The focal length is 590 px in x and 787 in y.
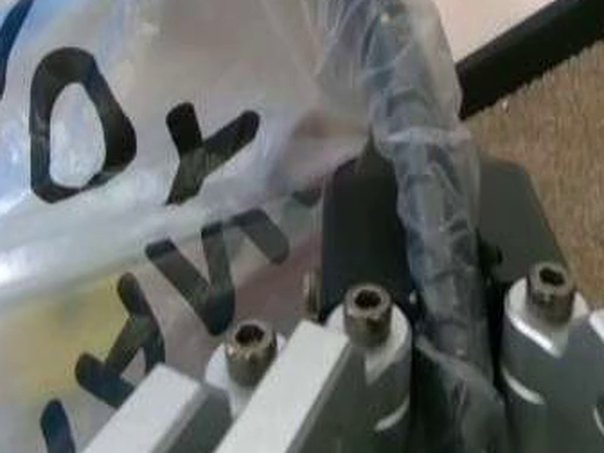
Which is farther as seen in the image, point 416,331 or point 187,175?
point 187,175

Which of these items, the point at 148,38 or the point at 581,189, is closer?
the point at 148,38

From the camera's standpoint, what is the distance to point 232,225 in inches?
4.99

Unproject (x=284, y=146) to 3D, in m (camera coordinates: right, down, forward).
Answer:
(-0.003, -0.012, 0.118)

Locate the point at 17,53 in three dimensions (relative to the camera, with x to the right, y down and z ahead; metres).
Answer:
(-0.053, -0.024, 0.110)

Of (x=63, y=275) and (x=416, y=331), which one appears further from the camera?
(x=63, y=275)

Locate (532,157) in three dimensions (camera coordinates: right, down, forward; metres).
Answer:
(0.189, -0.042, 0.460)

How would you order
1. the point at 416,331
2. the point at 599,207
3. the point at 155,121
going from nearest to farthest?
1. the point at 416,331
2. the point at 155,121
3. the point at 599,207

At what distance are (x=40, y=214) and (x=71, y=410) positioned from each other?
3.8cm

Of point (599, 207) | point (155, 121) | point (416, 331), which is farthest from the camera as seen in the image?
point (599, 207)

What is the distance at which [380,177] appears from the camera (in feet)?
0.357

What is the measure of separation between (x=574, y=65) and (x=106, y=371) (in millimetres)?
437

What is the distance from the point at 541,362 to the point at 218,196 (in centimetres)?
6.8

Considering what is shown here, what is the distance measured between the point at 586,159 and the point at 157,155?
1.316 ft

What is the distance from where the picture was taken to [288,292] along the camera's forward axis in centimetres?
13.1

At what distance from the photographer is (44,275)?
5.20 inches

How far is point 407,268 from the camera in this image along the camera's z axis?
9.6cm

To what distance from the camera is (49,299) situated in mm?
134

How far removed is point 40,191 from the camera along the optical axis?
12.1cm

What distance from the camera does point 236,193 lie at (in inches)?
4.85

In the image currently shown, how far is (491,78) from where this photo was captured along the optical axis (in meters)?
0.476

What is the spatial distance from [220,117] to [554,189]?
39.0 cm

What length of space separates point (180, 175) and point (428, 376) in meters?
0.059
